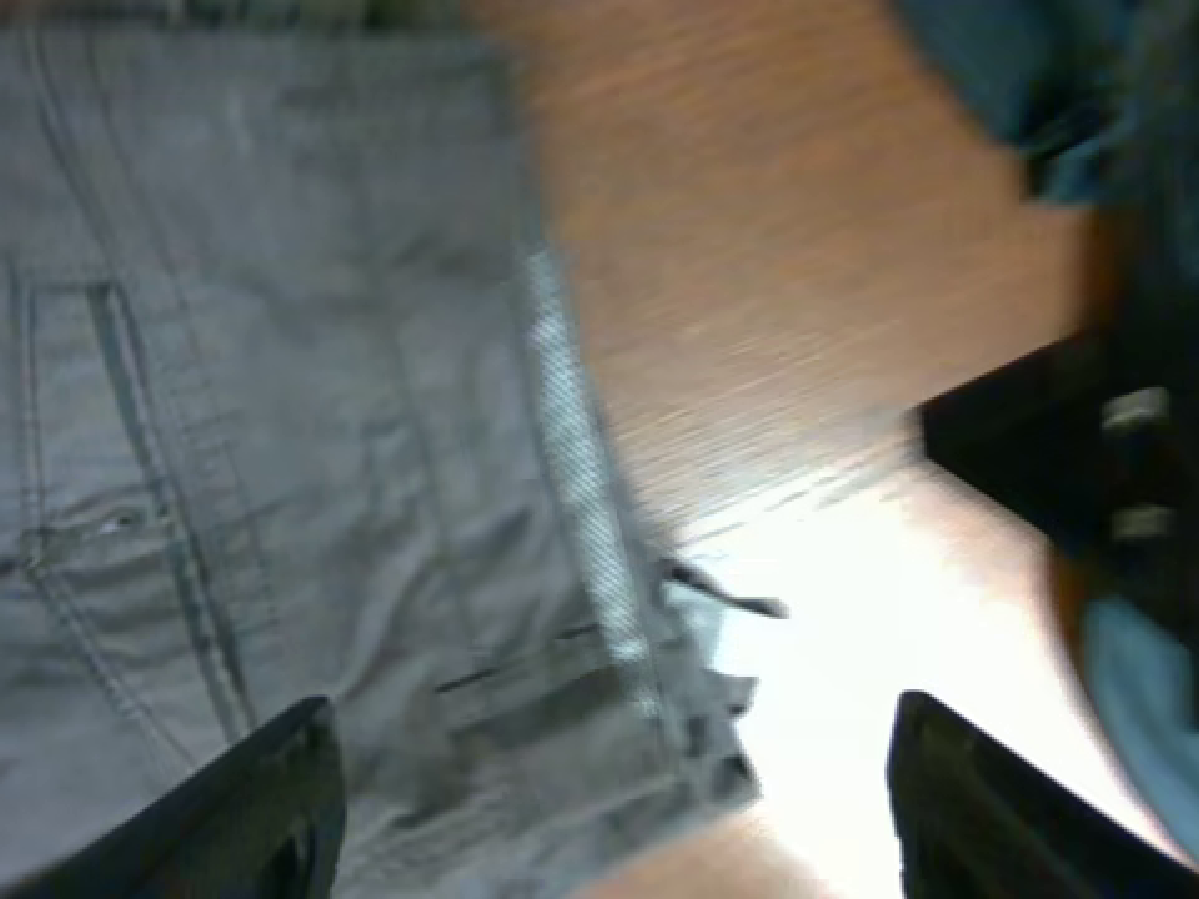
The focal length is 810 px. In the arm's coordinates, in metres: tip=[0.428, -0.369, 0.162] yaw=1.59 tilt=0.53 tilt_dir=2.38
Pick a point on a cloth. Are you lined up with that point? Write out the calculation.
Cloth: pixel (223, 490)
Where the gripper would land: (409, 514)
Error right in the image: about -0.052 m
Error up in the image: about 0.010 m
Image right, in the arm's axes = (cos(yaw), sin(yaw)) = (cos(1.59), sin(1.59)) = (-0.019, 1.000)
Image up, in the arm's axes = (-sin(yaw), cos(yaw)) = (-1.000, -0.019)
Move = error right * image right + error up * image up = -0.052 * (-0.019, 1.000) + 0.010 * (-1.000, -0.019) = (-0.009, -0.052) m
New position = tip + move = (0.428, -0.369) + (-0.009, -0.052) = (0.419, -0.421) m
Distance to move = sqrt((-0.009)^2 + (-0.052)^2) = 0.053 m
Lined up (within 0.02 m)? 0.053 >= 0.02, so no
